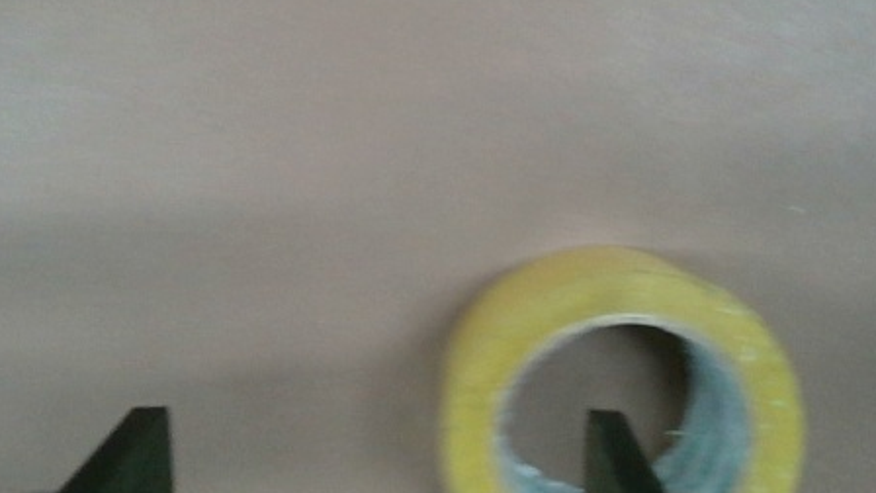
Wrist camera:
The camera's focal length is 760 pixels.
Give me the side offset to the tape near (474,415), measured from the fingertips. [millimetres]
right by 25 millimeters
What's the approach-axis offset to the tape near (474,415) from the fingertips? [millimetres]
~62 millimeters
